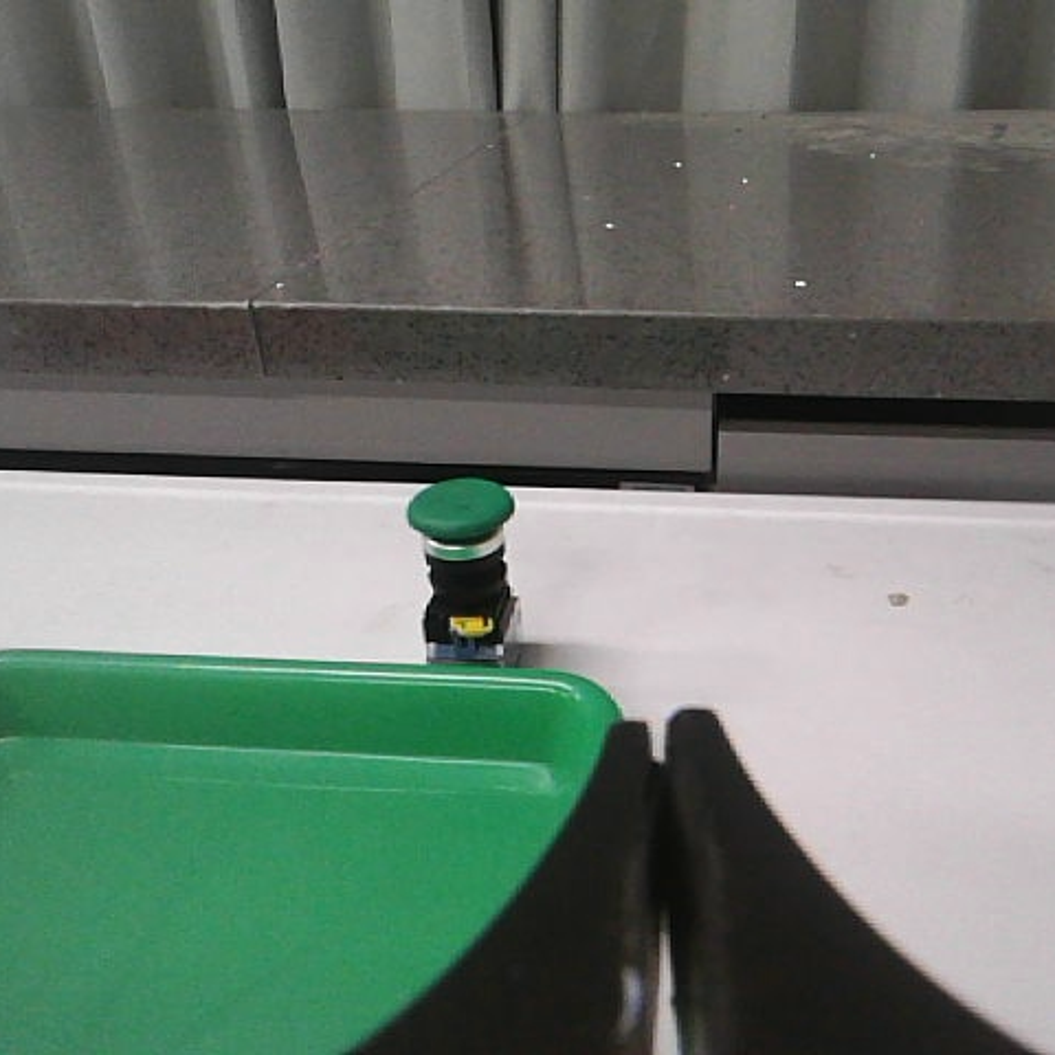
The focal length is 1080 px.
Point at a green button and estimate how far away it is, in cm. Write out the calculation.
Location: (456, 511)
Opposite edges: (410, 520), (514, 500)
Size in the image = sqrt((514 - 410)^2 + (520 - 500)^2) = 106 px
True size: about 3.7 cm
Depth = focal length * true size / size in the image = 1080 * 3.7 / 106 = 37.7 cm
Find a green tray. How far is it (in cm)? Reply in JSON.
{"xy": [223, 856], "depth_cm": 34.2}
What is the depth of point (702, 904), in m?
0.08
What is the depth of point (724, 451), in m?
0.55
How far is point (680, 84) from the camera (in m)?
1.16
